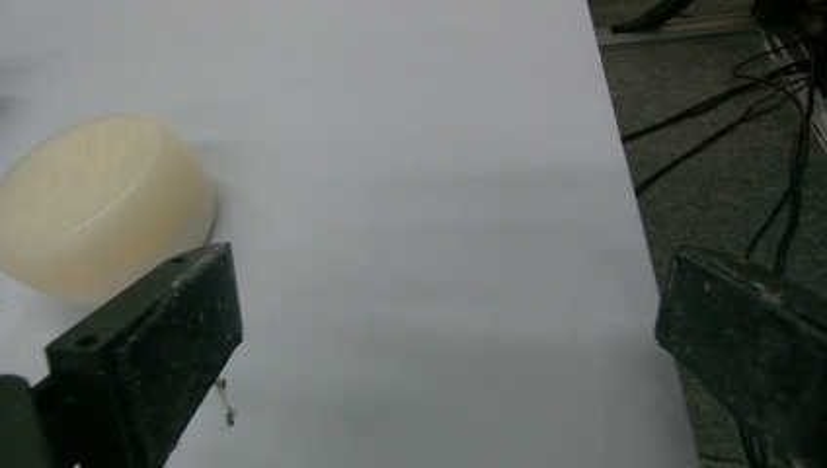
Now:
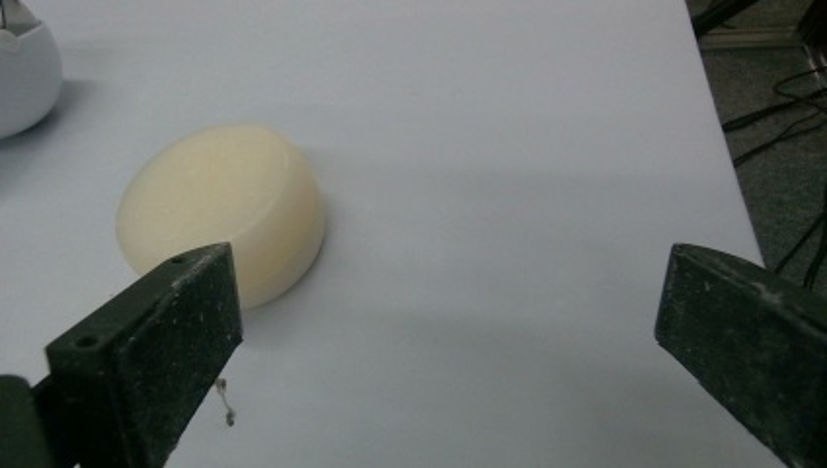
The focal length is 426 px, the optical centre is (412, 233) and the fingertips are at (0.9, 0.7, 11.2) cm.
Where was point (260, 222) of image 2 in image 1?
[118, 207]
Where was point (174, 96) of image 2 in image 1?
[84, 104]
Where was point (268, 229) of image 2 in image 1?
[127, 213]
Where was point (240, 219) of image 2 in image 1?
[97, 205]
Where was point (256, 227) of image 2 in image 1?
[110, 212]
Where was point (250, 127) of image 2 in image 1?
[125, 117]
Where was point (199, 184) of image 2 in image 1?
[64, 175]
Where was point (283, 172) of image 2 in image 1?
[151, 157]
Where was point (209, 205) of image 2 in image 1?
[69, 194]
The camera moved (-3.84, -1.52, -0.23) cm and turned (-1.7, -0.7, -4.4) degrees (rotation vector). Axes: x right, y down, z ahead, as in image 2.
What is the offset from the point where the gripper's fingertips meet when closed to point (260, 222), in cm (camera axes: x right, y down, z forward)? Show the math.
Same point in image 1: (118, 207)
Lens distortion: small
Without the rotation = (118, 207) rotated by (1.7, 0.7, 4.4) degrees = (128, 172)
Parallax in x = 128 - 260 = -132 px
Pixels from centre = 128 - 412 = -284 px
Depth = (focal length × move right - pixels from centre × move ahead) / parallax = (426 × (-3.84) - (-284) × (-0.23)) / (-132) = (-1635.84 - 65.32) / (-132) = -1701.16 / (-132) = 12.9 cm
Right of the camera = (x - centre x) × depth / focal length = (260 - 412) × 12.9 / 426 = -4.6 cm
Down from the camera = (y - centre y) × depth / focal length = (222 - 233) × 12.9 / 426 = -0.3 cm
Offset = (right, down, depth) - fingertips = (-4.6, -0.3, 12.9) - (0.9, 0.7, 11.2) = (-5.5, -1.0, 1.7) cm
Between the fingers? no
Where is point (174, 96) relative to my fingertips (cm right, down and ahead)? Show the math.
Same point in image 1: (84, 104)
Lens distortion: small
Without the rotation = (84, 104) rotated by (1.7, 0.7, 4.4) degrees = (100, 67)
Parallax in x = 100 - 174 = -74 px
Pixels from centre = 100 - 412 = -312 px
Depth = (focal length × move right - pixels from centre × move ahead) / parallax = (426 × (-3.84) - (-312) × (-0.23)) / (-74) = (-1635.84 - 71.76) / (-74) = -1707.6 / (-74) = 23.1 cm
Right of the camera ≈ -13.1 cm
Down from the camera ≈ -7.5 cm
Offset = (right, down, depth) - fingertips = (-13.1, -7.5, 23.1) - (0.9, 0.7, 11.2) = (-14.0, -8.2, 11.9) cm
Between the fingers? no
